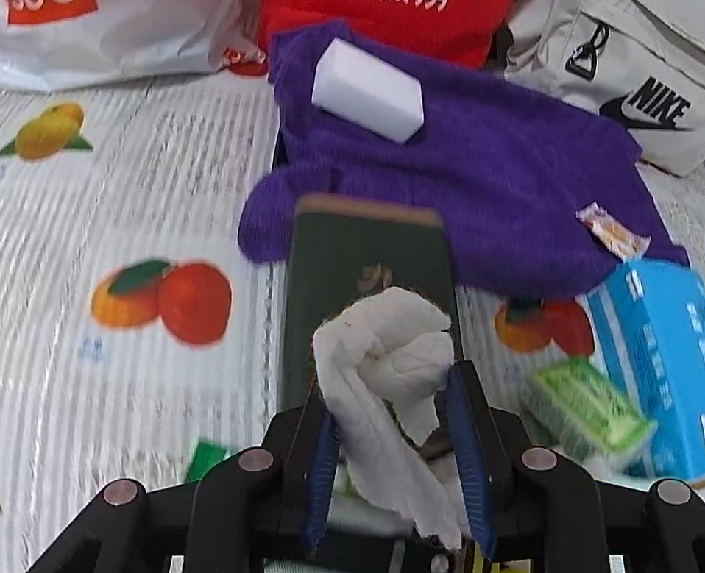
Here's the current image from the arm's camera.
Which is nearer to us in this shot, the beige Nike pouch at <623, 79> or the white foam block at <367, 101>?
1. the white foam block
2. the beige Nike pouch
1. the white foam block

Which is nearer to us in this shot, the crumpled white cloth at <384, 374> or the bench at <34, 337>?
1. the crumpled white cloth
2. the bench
1. the crumpled white cloth

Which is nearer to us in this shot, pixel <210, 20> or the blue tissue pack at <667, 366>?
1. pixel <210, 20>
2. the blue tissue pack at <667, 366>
2. the blue tissue pack at <667, 366>

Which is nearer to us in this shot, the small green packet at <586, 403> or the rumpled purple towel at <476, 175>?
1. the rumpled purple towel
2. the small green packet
2. the small green packet

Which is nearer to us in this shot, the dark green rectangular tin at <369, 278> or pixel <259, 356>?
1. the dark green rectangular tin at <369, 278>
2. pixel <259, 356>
1. the dark green rectangular tin at <369, 278>

